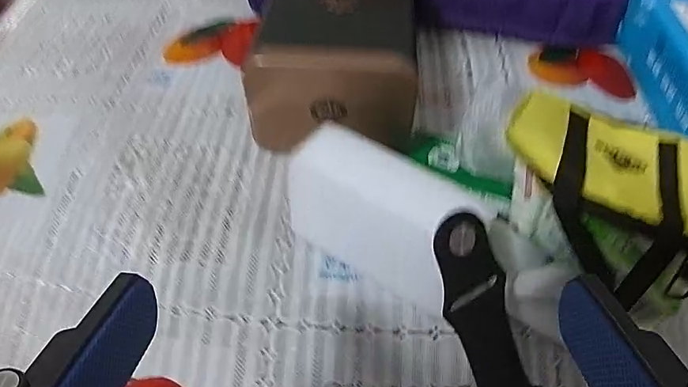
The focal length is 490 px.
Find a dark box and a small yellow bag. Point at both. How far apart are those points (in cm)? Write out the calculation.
Dark box: pixel (335, 41), depth ≈ 21.9 cm
Small yellow bag: pixel (627, 168), depth ≈ 18.1 cm
Difference in the image plane ≈ 13.5 cm
Depth difference = 21.9 - 18.1 = 3.8 cm
Distance = √(difference in the image plane² + depth difference²) = √(13.5² + 3.8²) = 14.0 cm
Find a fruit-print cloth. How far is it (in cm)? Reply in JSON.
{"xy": [178, 161], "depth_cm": 24.8}
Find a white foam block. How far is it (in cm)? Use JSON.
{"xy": [374, 199], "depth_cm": 17.8}
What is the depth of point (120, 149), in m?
0.25
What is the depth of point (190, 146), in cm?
25.5
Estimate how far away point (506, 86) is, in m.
0.29
